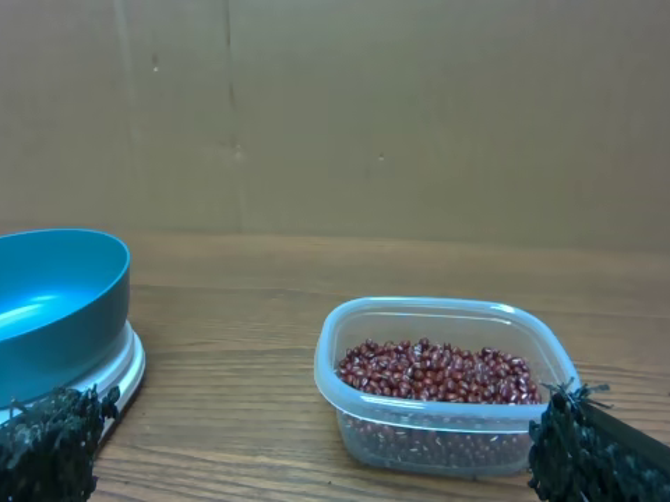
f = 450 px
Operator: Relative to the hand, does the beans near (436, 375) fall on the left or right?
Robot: Right.
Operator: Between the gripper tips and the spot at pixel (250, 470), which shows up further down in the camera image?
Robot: The spot at pixel (250, 470) is further down in the camera image.
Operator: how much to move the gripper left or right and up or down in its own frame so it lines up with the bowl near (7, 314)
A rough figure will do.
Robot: The sideways and vertical offset from the gripper's axis to the bowl near (7, 314) is 266 millimetres to the left and 135 millimetres down.
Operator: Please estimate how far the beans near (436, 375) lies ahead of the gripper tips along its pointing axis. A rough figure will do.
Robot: 174 millimetres forward.
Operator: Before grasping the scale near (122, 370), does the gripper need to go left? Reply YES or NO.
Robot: YES.
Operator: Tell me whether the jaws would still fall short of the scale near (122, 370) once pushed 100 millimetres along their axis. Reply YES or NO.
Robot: YES.
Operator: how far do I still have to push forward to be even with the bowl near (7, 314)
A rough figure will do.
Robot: 245 millimetres forward.
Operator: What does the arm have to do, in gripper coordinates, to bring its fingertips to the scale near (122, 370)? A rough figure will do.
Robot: Move 152 millimetres to the left, 151 millimetres down and 196 millimetres forward.
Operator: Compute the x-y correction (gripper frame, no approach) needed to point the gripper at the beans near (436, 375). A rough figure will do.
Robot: The sideways and vertical offset from the gripper's axis to the beans near (436, 375) is 75 millimetres to the right and 136 millimetres down.
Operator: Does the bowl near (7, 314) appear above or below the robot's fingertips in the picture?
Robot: The bowl near (7, 314) appears above the robot's fingertips in the picture.
